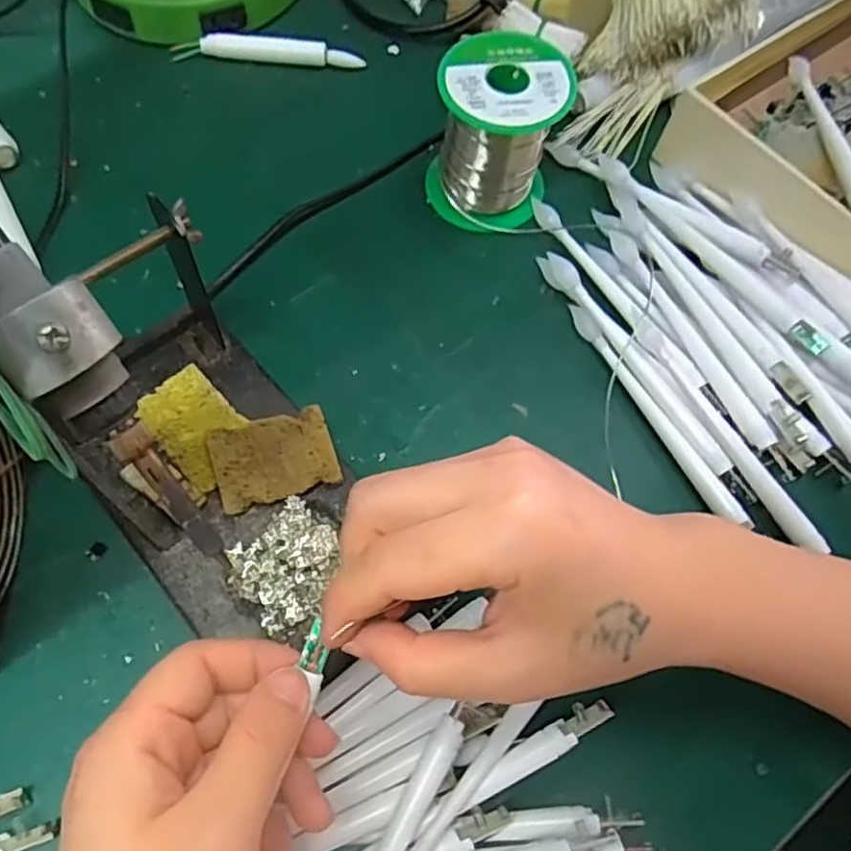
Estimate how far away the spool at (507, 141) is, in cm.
35.7
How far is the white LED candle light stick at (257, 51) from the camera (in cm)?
41.8
